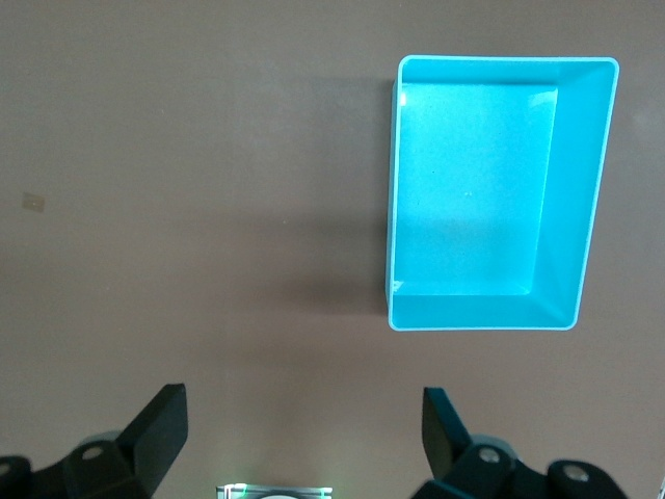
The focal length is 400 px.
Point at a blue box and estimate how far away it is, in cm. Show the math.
Location: (588, 198)
Opposite edges: (497, 329), (506, 58)
Size in the image = sqrt((506 - 497)**2 + (329 - 58)**2) = 271 px
True size ~ 32.5 cm
Distance = focal length * true size / size in the image = 400 * 32.5 / 271 = 48.0 cm
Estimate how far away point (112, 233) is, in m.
0.574
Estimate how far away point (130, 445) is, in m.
0.113
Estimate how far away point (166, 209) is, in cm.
56.7
